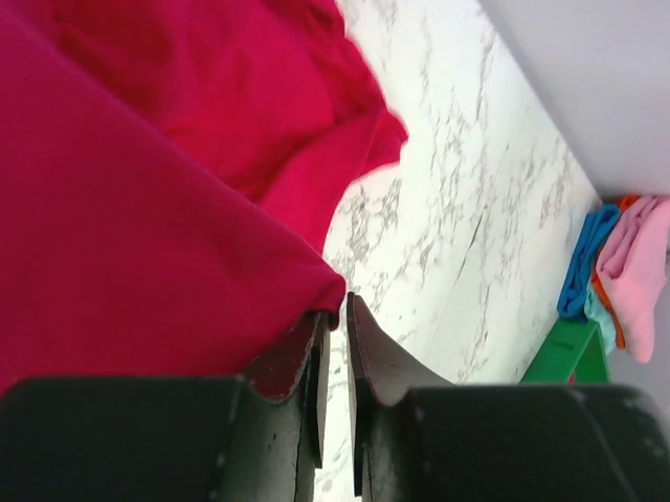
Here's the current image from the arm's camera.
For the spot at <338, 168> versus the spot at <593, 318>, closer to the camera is the spot at <338, 168>.
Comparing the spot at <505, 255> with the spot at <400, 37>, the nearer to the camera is the spot at <400, 37>.
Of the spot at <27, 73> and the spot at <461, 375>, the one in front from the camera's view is the spot at <27, 73>.
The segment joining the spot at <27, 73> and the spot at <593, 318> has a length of 0.769 metres.
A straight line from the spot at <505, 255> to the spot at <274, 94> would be 0.396 metres long.
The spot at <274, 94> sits 0.300 metres from the camera.
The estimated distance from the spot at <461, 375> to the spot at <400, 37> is 0.412 metres.
